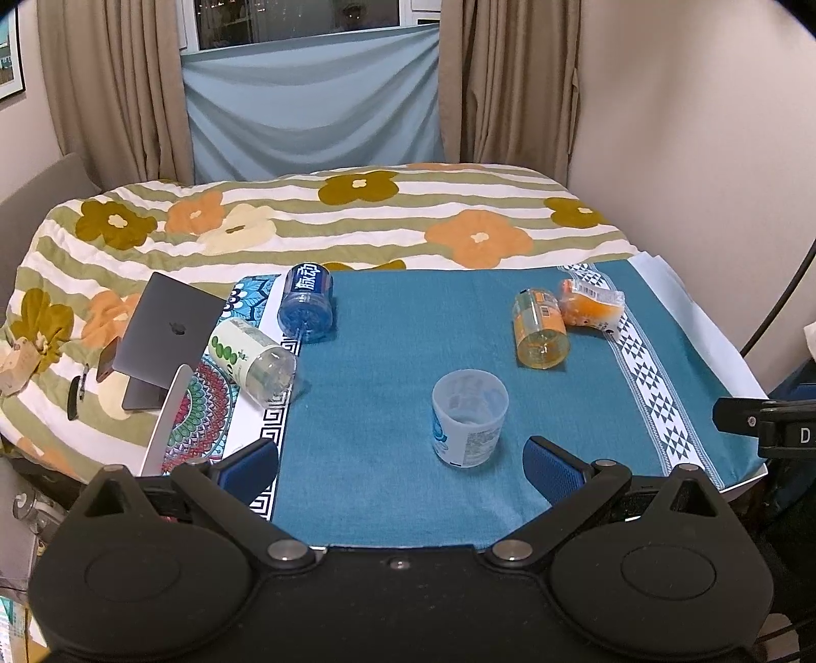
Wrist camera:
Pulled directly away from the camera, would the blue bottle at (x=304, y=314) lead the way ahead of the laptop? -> No.
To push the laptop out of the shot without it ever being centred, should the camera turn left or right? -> Right.
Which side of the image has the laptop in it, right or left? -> Left.
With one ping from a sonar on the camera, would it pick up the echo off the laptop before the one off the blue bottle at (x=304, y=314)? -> No.
